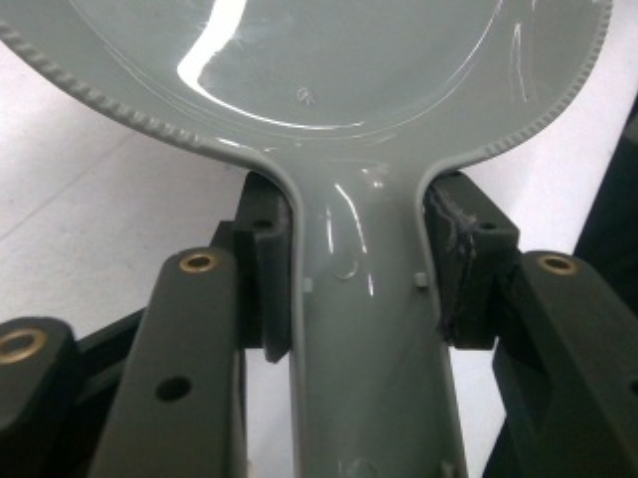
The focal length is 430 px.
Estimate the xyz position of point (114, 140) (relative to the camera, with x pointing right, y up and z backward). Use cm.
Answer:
(-8.8, 4.3, -18.8)

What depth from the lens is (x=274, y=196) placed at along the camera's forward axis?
9.1cm

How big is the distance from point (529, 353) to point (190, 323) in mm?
54

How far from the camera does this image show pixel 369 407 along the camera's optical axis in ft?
0.264

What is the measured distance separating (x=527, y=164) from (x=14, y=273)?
9.36 inches

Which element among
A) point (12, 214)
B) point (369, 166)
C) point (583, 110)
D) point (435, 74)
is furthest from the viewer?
point (583, 110)

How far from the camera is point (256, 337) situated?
8.3 centimetres

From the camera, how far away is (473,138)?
0.105 meters

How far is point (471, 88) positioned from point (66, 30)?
0.097 m

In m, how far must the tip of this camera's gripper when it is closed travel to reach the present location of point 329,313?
0.029

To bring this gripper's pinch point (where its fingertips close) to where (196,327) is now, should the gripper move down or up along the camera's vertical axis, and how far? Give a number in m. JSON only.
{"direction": "down", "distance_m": 0.017}

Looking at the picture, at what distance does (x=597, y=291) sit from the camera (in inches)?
2.73

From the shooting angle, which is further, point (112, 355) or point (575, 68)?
point (575, 68)

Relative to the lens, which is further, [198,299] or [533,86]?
[533,86]

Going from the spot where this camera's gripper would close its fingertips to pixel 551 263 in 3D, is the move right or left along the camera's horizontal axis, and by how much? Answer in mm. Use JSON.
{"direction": "right", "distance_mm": 36}

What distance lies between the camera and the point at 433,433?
0.078 metres

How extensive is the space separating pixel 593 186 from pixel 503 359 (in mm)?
196

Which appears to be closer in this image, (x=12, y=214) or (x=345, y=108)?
(x=345, y=108)

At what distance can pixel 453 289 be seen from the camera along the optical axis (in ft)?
0.267

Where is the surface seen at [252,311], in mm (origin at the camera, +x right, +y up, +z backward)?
(-13, -14, -82)

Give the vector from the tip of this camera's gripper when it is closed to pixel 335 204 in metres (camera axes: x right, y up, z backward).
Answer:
(-0.003, 0.003, 0.014)

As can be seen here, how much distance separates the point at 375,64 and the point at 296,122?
0.091 feet

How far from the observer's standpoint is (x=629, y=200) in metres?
0.348

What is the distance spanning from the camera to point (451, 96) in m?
0.114

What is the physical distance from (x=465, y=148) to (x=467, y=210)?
0.025 metres

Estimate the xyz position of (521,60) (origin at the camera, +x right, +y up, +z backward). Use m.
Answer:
(0.054, 0.048, -0.115)

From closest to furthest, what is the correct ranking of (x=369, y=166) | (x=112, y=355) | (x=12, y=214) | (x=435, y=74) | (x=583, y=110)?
(x=112, y=355)
(x=369, y=166)
(x=435, y=74)
(x=12, y=214)
(x=583, y=110)
